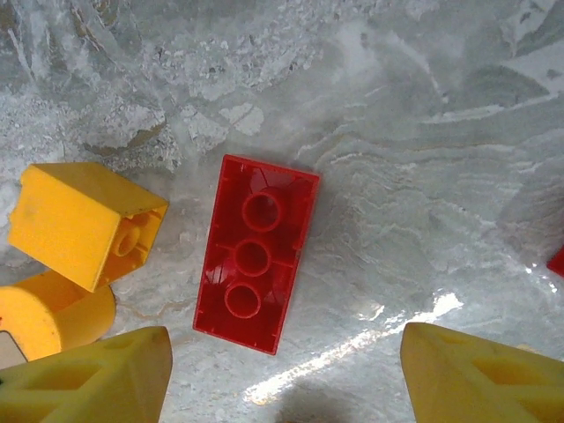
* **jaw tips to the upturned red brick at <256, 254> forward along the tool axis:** 35 mm.
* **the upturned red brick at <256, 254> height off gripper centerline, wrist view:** Up 6 mm.
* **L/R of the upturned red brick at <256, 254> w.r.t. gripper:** Left.
